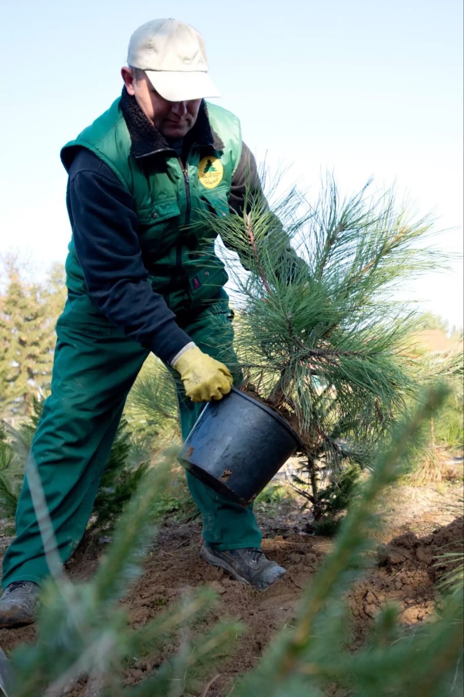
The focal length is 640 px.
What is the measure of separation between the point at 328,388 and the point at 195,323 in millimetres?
603

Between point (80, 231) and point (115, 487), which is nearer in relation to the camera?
point (80, 231)

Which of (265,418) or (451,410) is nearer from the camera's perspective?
(265,418)

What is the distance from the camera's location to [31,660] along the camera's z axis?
1.89 ft

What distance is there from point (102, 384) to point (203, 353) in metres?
0.44

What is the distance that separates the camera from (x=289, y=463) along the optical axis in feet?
15.4

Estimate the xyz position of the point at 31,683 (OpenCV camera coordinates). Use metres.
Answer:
(-0.19, 0.31, 0.59)

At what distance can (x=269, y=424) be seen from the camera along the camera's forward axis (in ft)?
6.53

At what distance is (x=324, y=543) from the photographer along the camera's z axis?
2.55 metres

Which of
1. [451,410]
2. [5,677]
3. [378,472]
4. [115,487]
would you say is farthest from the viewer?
[451,410]

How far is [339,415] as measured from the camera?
2.26m

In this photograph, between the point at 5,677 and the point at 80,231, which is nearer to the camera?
the point at 5,677

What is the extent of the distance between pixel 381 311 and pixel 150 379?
1.77 metres

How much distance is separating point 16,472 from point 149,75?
5.37 ft

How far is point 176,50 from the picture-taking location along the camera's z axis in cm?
206

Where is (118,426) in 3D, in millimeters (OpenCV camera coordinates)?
(-475, 326, 2680)

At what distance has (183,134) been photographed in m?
2.19

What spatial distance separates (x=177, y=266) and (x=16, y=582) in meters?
1.21

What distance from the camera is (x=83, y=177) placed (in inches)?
80.9

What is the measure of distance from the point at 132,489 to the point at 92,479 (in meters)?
0.27

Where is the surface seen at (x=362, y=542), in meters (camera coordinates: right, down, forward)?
(0.11, 0.17, 0.55)

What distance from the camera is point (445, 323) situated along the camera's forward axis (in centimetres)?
843

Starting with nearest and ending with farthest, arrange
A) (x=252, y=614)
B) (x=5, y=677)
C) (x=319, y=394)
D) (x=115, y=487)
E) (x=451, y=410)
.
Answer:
(x=5, y=677), (x=252, y=614), (x=319, y=394), (x=115, y=487), (x=451, y=410)
